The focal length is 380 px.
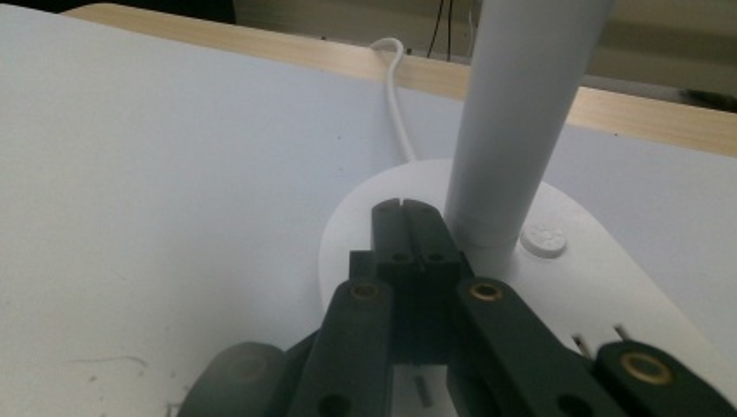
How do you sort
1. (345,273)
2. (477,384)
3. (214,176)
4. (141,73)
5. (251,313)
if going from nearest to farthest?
1. (477,384)
2. (345,273)
3. (251,313)
4. (214,176)
5. (141,73)

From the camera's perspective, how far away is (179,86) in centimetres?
26.6

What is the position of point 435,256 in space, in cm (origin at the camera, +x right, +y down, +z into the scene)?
(1.3, 1.0, 7.4)

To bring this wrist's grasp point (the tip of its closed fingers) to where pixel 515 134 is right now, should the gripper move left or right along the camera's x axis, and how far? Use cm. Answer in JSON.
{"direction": "right", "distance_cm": 2.2}

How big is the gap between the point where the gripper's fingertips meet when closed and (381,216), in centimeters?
2.4

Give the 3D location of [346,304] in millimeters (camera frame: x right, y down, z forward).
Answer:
(-3, 16, 62)

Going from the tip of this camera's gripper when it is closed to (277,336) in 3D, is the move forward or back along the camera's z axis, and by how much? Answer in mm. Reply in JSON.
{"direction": "forward", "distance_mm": 21}

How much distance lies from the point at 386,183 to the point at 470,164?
0.06 metres

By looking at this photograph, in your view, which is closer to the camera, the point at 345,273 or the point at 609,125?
the point at 345,273

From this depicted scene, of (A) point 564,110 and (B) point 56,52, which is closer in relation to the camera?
(A) point 564,110

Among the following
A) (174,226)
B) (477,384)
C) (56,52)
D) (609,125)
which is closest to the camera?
(477,384)

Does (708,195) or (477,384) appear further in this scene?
(708,195)

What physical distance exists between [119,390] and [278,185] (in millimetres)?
105

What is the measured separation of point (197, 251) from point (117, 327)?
40mm

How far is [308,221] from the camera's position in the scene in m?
0.17

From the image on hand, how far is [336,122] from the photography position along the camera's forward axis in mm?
231

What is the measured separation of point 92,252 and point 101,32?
0.28m

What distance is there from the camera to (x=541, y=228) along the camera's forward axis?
0.12 meters

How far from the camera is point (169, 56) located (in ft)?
0.99

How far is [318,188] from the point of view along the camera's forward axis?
18.9 centimetres

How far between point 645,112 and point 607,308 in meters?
0.24

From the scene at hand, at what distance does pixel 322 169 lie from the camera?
0.20 meters

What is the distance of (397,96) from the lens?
0.827ft

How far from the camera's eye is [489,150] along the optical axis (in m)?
0.08

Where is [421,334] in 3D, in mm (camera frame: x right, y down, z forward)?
(11, 25, 74)

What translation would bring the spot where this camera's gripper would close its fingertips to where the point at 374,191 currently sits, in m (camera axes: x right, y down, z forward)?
(-0.006, -0.013, 0.030)

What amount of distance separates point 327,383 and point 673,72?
56.12 inches
